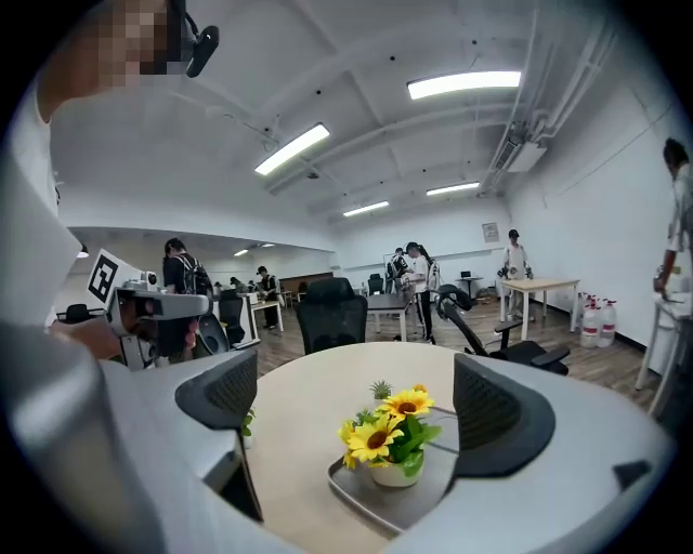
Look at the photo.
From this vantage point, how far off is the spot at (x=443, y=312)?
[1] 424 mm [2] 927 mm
[2]
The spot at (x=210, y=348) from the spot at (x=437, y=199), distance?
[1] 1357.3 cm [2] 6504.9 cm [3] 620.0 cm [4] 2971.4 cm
[3]
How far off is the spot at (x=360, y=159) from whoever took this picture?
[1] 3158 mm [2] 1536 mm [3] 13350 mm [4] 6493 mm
[1]
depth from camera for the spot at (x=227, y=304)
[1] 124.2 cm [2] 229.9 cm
[2]
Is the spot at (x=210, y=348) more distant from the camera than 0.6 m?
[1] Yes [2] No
[1]
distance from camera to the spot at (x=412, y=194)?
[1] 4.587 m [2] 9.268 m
[1]
